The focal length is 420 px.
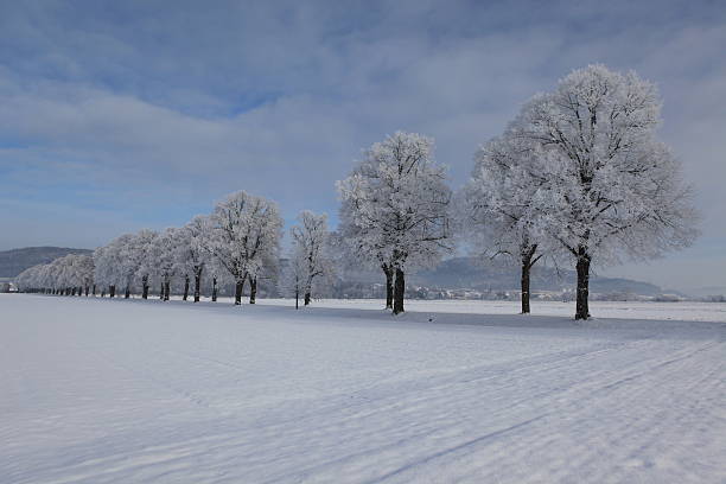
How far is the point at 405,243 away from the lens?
99.9 ft

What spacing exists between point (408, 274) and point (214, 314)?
17.3 metres

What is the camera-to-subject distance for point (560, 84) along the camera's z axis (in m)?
26.3

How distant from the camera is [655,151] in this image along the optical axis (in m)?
23.8

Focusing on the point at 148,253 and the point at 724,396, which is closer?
the point at 724,396

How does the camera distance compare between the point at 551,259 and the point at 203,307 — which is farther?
the point at 203,307

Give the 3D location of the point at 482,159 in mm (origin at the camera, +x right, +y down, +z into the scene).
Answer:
(8753, -6053, 30484)

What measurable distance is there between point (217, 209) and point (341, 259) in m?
24.0

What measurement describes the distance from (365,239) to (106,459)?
1015 inches

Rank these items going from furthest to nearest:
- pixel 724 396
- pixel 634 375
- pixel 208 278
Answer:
pixel 208 278
pixel 634 375
pixel 724 396

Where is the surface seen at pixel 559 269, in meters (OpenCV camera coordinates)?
(13.37, 1.90, 28.28)

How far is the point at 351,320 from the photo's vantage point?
30578 mm

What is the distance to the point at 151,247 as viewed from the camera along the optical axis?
74750 millimetres

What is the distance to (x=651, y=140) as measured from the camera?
79.2 feet

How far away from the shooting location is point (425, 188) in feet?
106

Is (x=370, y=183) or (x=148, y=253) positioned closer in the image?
(x=370, y=183)

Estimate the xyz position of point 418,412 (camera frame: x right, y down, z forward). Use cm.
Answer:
(91, 280, 684)

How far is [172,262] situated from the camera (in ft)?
231

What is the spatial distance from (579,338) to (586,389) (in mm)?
10907

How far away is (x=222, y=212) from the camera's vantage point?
51.9m

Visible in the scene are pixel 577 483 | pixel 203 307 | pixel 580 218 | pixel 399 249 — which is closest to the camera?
pixel 577 483

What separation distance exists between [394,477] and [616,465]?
2489 mm

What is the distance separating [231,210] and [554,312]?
39.7 meters
